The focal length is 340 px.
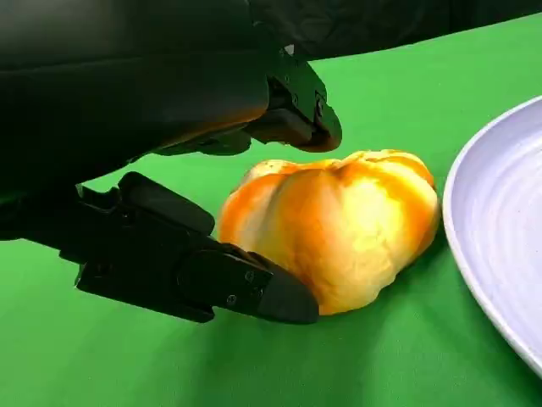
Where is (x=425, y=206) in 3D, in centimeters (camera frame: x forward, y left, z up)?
(13.6, -6.1, -0.1)

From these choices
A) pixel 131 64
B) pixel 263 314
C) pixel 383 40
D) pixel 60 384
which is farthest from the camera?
pixel 383 40

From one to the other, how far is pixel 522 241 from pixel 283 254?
98mm

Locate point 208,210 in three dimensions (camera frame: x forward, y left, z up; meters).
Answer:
(0.239, 0.048, -0.004)

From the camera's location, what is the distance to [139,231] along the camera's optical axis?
84mm

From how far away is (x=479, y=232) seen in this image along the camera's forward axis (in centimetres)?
14.0

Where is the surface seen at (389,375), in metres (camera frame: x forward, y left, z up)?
(0.114, -0.040, -0.059)

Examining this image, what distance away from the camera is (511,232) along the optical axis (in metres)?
0.139

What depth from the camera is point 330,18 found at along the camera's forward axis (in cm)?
67.4

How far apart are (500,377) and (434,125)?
0.170 m

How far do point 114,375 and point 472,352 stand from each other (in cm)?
15.1

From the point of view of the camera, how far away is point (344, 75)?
0.360 m

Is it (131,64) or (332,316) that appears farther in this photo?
(332,316)

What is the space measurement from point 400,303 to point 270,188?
7.0cm

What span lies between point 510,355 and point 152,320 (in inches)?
6.15

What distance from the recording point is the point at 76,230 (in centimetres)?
7.7

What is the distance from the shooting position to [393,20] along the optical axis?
634 millimetres

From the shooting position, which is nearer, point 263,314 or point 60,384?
point 263,314

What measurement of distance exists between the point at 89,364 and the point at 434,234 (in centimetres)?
17.6

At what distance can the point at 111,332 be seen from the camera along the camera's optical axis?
6.94 inches

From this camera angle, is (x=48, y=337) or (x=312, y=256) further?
(x=48, y=337)

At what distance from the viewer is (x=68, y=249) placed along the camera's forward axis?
77 mm

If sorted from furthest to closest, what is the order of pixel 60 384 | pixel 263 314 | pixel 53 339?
pixel 53 339
pixel 60 384
pixel 263 314
